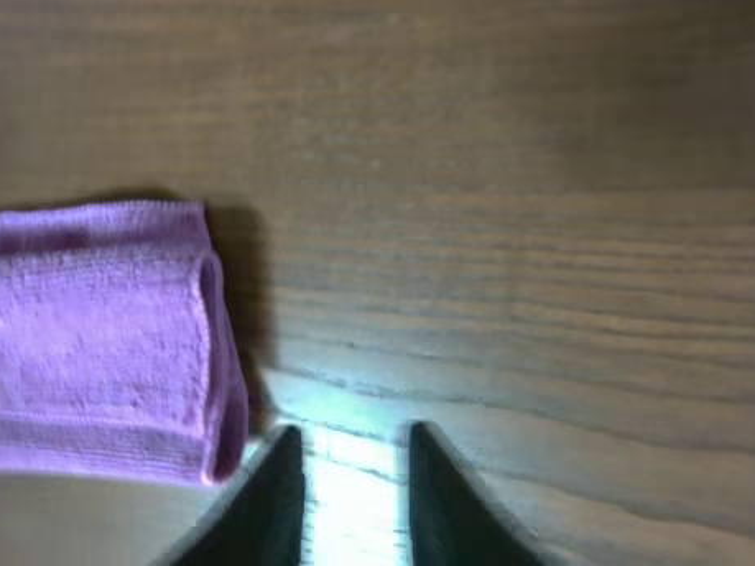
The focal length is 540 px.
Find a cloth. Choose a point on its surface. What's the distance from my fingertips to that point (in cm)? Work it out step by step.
Where the fingertips would meet: pixel (347, 463), depth ≈ 9.5 cm
Cloth: pixel (23, 344), depth ≈ 24.2 cm
Ahead = object depth - fingertip depth = 24.2 - 9.5 = 14.7 cm
Right of the fingertips ≈ -14.8 cm
Down from the fingertips ≈ 0.0 cm
Total distance = sqrt(ahead^2 + right^2 + down^2) = sqrt(14.7^2 + (-14.8)^2 + 0.0^2) = 20.9 cm
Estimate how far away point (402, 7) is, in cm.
18.4
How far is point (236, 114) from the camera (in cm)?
20.8
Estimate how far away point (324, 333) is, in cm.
20.6
